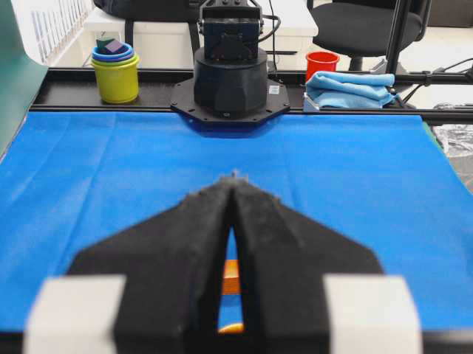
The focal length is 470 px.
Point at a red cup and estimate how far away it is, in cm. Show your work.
Location: (323, 62)
Opposite edges: (307, 66), (336, 66)
Apparent size = 336 - 307 = 29 px
True size: about 6.0 cm
Depth = focal length * true size / apparent size = 470 * 6.0 / 29 = 97.2 cm
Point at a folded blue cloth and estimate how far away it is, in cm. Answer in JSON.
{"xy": [351, 88], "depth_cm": 89.1}
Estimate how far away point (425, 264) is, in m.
0.527
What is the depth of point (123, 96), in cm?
90.5
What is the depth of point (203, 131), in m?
0.795
